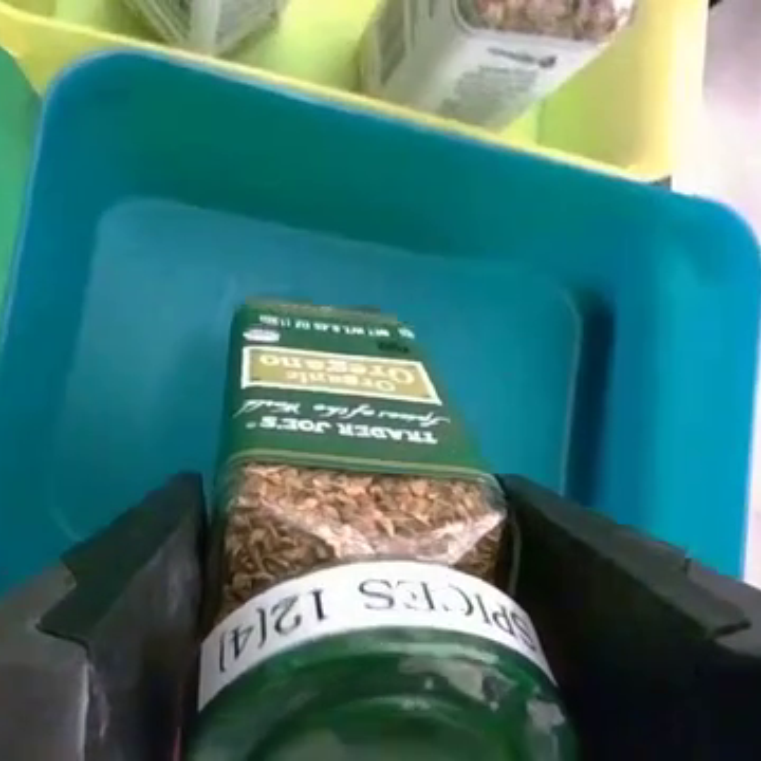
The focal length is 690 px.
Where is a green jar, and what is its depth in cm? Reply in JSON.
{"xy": [375, 664], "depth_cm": 6.6}
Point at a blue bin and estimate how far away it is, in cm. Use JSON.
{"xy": [229, 191], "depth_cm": 20.2}
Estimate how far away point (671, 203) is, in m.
0.176
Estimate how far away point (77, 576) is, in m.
0.070
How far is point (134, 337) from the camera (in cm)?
20.6
